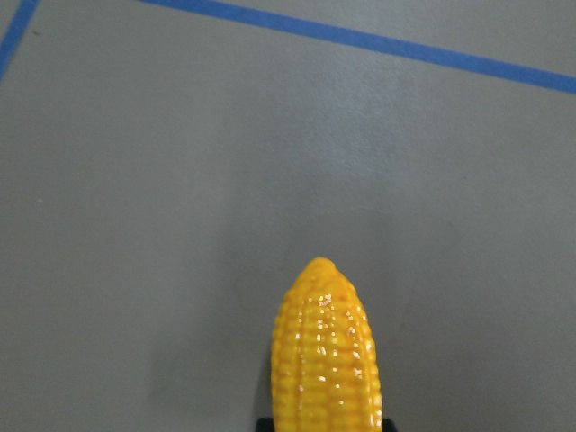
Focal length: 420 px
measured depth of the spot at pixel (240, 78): 22 cm
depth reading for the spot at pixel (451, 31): 23 cm
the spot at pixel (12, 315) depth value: 19 cm
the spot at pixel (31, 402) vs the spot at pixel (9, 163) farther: The spot at pixel (9, 163)
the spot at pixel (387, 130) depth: 21 cm
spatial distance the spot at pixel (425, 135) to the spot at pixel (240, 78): 10 cm
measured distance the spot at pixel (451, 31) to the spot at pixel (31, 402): 28 cm
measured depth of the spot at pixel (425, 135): 21 cm
